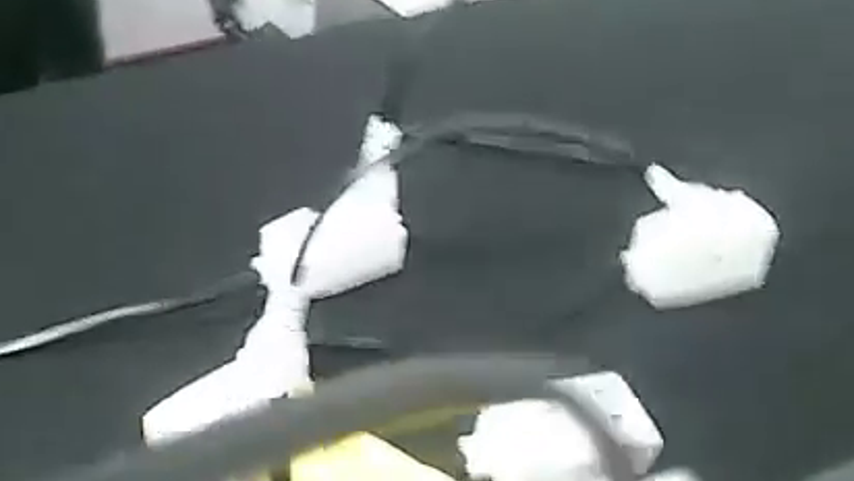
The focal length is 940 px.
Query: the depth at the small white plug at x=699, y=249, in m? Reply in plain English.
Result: The small white plug at x=699, y=249 sits 0.340 m from the camera.
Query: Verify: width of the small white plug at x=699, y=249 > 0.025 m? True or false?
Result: true
